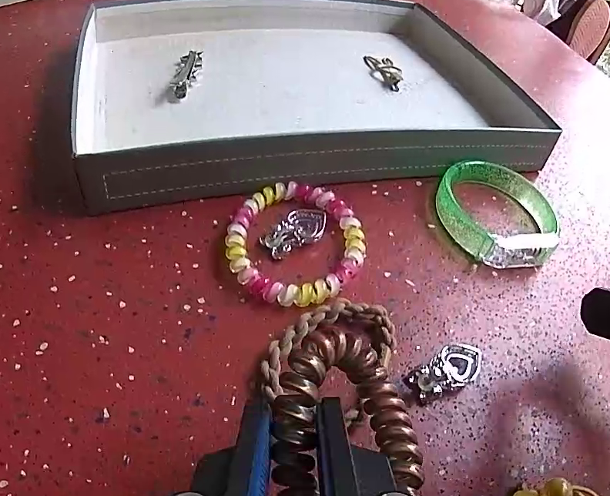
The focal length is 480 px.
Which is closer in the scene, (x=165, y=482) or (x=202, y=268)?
(x=165, y=482)

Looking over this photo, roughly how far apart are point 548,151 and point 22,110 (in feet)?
1.149

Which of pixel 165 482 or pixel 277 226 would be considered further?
pixel 277 226

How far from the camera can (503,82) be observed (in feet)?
1.048

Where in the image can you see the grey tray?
(321,153)

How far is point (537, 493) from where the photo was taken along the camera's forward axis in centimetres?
14.9

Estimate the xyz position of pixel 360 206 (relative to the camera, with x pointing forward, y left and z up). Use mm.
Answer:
(243, -28, 21)

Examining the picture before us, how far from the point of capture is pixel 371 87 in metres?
0.324

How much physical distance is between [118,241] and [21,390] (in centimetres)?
8.1

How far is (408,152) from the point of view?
0.250m

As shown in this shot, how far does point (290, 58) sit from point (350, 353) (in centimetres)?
27.3

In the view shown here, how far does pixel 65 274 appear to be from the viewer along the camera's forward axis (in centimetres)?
18.9

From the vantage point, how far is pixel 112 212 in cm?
21.6

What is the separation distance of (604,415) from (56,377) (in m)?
0.239

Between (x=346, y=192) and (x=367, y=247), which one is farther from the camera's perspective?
(x=346, y=192)

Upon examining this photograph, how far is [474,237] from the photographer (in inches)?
8.95

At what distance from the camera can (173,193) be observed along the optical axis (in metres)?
0.221

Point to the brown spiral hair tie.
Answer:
(352, 403)

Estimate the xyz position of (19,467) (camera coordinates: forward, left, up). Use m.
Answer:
(0.133, 0.101, -0.075)
